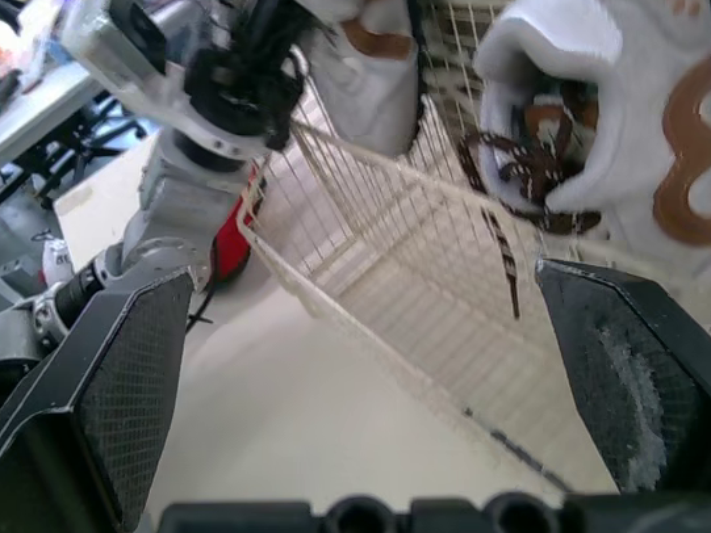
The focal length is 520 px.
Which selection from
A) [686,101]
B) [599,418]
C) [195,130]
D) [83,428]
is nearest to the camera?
[83,428]

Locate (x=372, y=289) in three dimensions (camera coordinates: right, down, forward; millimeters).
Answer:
(13, 17, 396)

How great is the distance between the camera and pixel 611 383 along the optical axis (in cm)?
7.9

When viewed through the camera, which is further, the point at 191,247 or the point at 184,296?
the point at 191,247

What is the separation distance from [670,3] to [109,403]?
0.511 feet

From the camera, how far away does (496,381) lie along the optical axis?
12.25 inches

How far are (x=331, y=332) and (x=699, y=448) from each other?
0.327 meters

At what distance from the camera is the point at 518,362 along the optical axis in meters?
0.313

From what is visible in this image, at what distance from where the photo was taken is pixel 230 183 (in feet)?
1.005

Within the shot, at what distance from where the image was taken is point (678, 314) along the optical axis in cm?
7.2

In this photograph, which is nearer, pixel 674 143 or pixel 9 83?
pixel 674 143

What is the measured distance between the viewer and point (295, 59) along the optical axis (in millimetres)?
270

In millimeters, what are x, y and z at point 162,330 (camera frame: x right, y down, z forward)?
(-32, 11, 85)

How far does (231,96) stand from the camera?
0.872ft

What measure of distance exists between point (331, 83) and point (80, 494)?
236 mm

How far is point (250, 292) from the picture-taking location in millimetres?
447

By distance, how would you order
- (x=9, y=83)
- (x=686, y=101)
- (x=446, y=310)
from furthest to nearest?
(x=9, y=83) → (x=446, y=310) → (x=686, y=101)

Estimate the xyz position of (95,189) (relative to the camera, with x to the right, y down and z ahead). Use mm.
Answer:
(-365, -108, 701)

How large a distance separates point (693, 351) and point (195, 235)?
0.299 metres

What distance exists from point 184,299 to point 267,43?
0.189m

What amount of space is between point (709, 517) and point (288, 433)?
31.7 cm

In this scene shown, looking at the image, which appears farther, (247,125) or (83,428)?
(247,125)

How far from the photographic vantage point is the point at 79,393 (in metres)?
0.060
